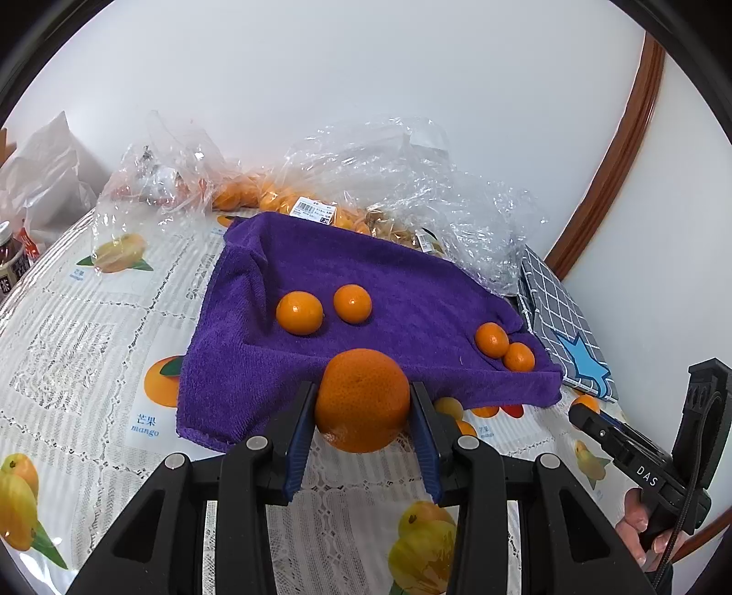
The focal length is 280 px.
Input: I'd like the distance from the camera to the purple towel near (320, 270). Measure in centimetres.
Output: Around 29.5 cm.
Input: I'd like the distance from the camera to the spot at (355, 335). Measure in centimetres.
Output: Around 23.5 cm.
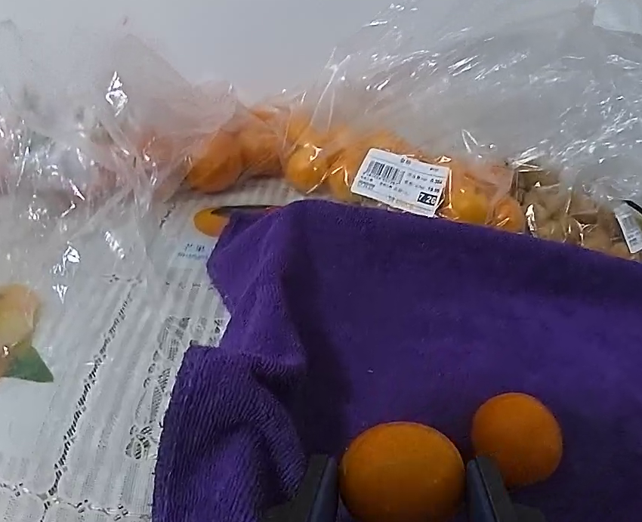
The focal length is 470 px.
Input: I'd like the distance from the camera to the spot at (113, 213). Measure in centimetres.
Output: Around 22.8 cm.
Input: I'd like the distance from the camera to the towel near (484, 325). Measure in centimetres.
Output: Around 22.1 cm.
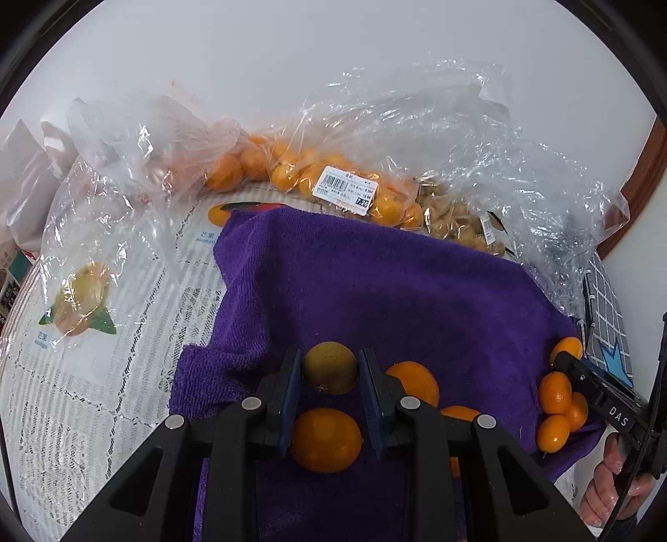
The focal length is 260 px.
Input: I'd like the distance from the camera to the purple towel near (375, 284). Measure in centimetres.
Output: Around 19.6 cm.
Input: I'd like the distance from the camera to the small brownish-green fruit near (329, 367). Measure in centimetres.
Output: Around 11.3 cm.
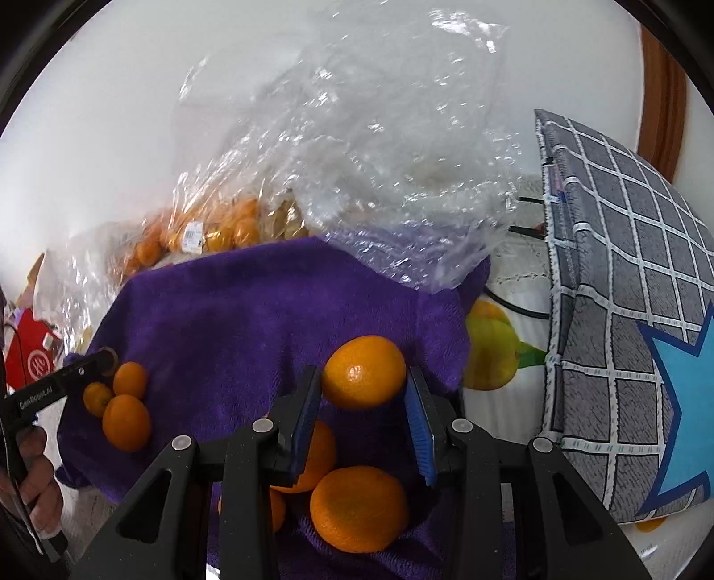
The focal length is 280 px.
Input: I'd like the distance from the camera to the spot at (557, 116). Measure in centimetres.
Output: Around 17.0 cm.
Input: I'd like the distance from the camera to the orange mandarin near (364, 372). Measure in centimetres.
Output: Around 10.6 cm.
